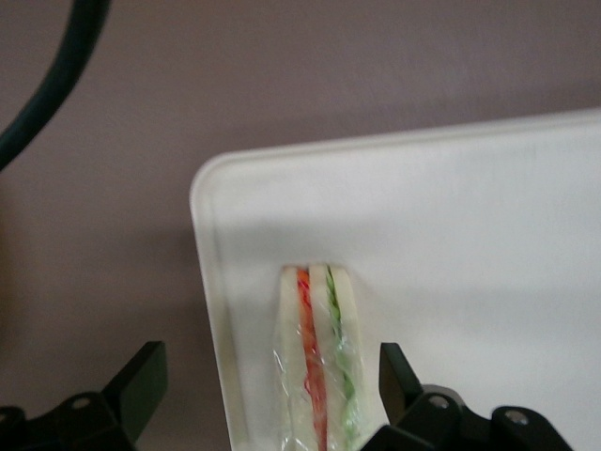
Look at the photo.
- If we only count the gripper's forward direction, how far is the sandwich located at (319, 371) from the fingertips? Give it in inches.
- 2.6 in
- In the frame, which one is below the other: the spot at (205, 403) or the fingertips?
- the spot at (205, 403)
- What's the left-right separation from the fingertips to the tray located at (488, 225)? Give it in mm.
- 140 mm right
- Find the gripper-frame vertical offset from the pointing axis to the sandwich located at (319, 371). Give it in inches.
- 2.0 in down
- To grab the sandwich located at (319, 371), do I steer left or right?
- right
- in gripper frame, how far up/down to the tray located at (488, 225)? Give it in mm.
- 40 mm up
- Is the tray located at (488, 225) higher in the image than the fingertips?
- yes
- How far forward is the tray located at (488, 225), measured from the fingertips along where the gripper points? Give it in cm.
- 9.3 cm
